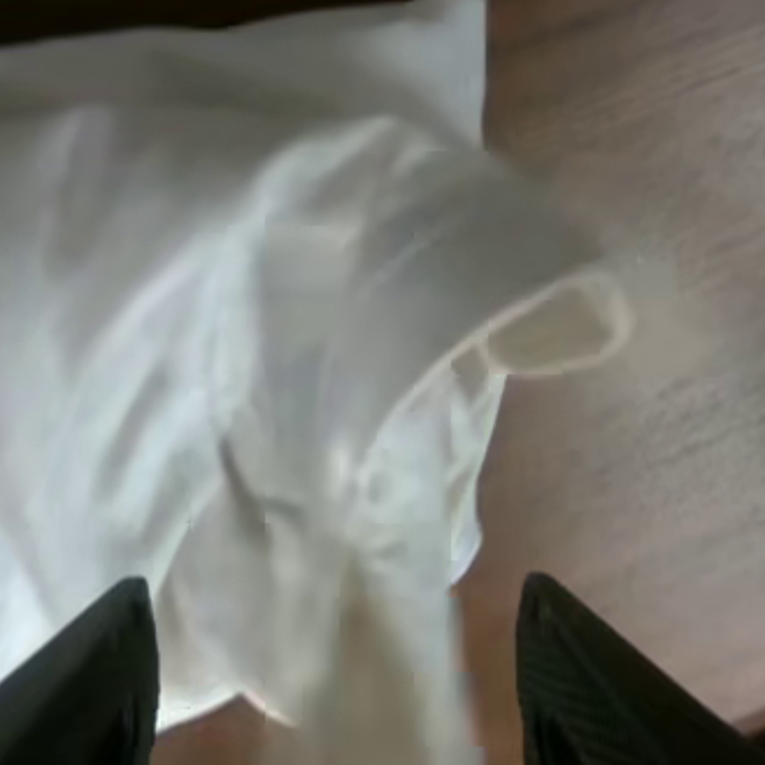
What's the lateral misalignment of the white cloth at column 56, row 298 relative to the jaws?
From here, 6.1cm left.
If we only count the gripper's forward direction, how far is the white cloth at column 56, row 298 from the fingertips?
Something like 7.9cm.
